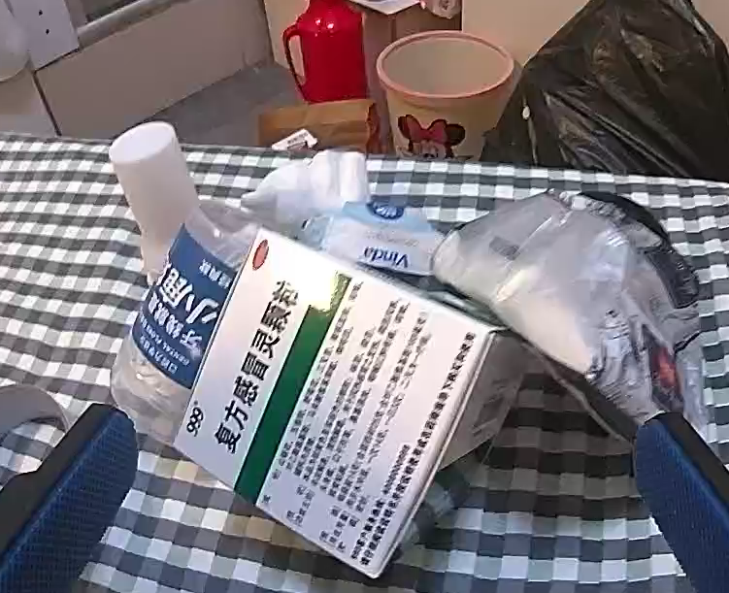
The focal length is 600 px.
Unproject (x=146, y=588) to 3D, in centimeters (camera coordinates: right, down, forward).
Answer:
(-8.9, 12.1, 21.4)

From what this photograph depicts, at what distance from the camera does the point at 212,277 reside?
208mm

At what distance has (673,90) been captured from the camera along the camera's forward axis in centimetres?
63.4

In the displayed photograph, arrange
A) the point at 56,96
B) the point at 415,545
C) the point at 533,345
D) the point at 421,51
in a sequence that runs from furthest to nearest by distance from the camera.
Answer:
the point at 56,96 → the point at 421,51 → the point at 415,545 → the point at 533,345

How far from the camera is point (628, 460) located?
0.230 metres

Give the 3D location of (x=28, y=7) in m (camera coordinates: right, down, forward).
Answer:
(-0.703, -0.574, 0.992)

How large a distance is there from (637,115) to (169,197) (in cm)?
63.6

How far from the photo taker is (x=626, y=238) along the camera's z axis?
15.5cm

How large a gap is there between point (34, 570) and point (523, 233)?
15.4 cm

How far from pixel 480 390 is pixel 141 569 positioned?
165 millimetres

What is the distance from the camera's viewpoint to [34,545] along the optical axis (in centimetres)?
7.5

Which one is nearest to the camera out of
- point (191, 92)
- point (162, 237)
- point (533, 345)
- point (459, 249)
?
point (533, 345)

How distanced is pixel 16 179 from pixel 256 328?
12.82 inches

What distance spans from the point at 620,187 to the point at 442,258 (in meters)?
0.185

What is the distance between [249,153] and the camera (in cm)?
38.2

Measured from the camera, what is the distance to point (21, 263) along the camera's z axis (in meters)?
0.338

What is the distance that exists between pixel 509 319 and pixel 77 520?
0.119m

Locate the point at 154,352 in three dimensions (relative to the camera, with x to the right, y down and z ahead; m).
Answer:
(-0.079, 0.022, 0.216)

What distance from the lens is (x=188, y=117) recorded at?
133.9 cm

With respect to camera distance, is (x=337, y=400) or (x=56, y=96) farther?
(x=56, y=96)

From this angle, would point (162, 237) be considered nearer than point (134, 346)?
No

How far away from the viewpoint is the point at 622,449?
0.234 meters

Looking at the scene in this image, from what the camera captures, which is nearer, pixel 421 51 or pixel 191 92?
pixel 421 51
